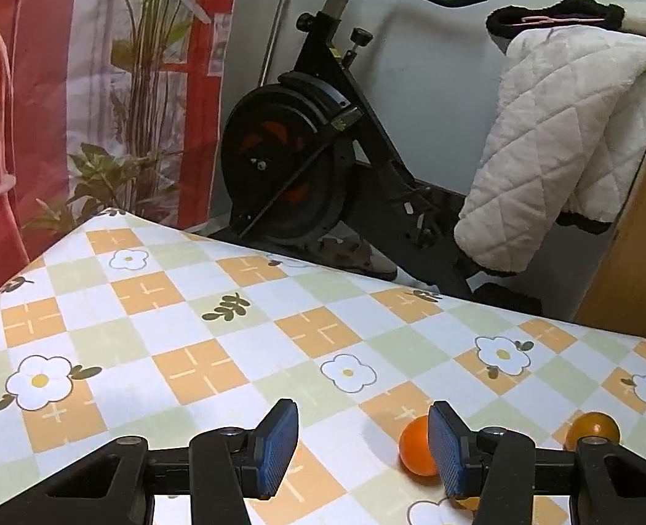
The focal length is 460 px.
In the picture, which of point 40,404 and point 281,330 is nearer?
point 40,404

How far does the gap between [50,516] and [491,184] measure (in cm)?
82.5

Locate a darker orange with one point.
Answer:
[594,428]

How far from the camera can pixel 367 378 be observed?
0.350 metres

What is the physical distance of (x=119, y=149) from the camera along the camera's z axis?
856mm

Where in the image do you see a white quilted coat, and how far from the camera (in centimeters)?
(557, 132), 68.4 centimeters

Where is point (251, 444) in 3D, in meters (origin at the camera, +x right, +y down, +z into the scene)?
(-0.019, 0.046, 0.109)

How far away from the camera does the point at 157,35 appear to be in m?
0.798

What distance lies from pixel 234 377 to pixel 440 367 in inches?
6.81

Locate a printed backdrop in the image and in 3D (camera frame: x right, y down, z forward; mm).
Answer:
[3, 71], at (-529, -324, 574)

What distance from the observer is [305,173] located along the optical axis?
1243 millimetres

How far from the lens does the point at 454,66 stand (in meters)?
1.201

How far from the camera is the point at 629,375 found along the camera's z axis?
401mm

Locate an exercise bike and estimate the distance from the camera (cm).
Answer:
(304, 151), 120.2 cm

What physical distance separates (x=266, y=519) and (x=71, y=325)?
0.229 meters

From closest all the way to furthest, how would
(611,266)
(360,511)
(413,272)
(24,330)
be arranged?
(360,511) → (24,330) → (611,266) → (413,272)

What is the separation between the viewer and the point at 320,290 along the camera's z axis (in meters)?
0.450

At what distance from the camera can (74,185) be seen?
0.801m

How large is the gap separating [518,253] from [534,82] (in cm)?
32.2

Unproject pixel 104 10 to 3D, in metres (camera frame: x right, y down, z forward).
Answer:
(-0.401, -0.461, 0.677)

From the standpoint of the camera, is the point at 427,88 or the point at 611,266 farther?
the point at 427,88
